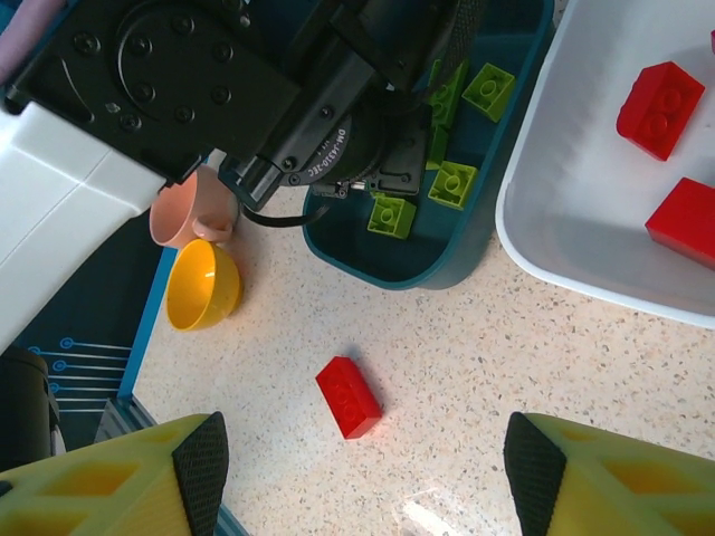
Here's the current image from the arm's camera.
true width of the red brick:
0.038 m
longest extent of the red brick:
0.067 m
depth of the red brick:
0.368 m
